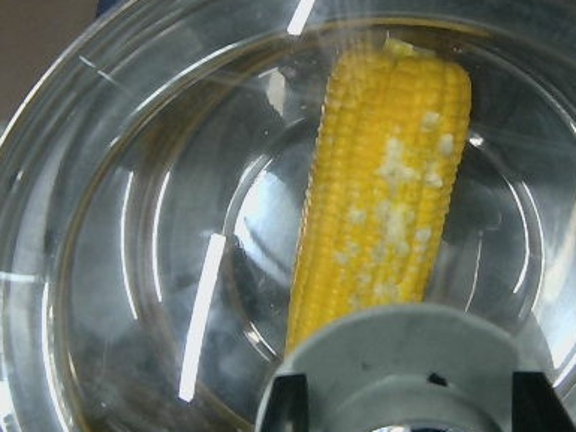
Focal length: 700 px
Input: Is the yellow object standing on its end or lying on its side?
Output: Lying on its side
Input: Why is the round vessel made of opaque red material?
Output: The round vessel is not opaque red; it is clear and transparent.
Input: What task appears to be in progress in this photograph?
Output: The gripper appears to be picking up or placing an ear of corn in a clear round vessel.
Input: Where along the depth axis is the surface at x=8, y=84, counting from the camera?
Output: about 331 millimetres
